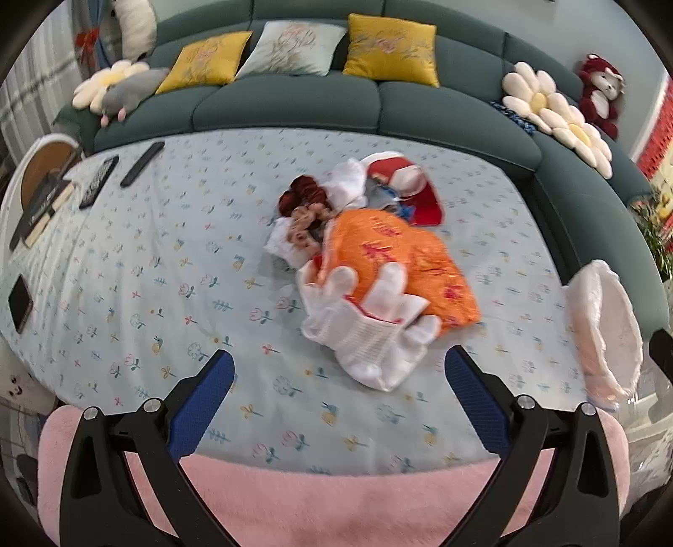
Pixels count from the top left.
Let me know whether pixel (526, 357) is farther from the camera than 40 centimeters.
no
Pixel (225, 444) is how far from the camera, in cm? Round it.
18 centimeters
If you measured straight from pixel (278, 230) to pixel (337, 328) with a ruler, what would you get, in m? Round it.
0.13 meters
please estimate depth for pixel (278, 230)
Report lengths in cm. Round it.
28 centimeters
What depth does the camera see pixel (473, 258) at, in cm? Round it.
32 centimeters
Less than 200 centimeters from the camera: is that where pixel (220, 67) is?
yes
